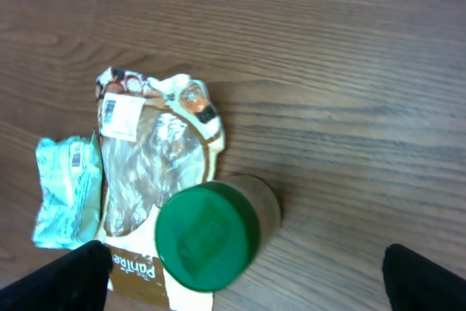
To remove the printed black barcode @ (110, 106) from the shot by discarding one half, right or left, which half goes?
Left.
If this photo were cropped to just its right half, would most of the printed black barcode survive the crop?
No.
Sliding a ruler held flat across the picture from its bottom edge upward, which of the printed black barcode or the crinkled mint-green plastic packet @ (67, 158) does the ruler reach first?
The crinkled mint-green plastic packet.
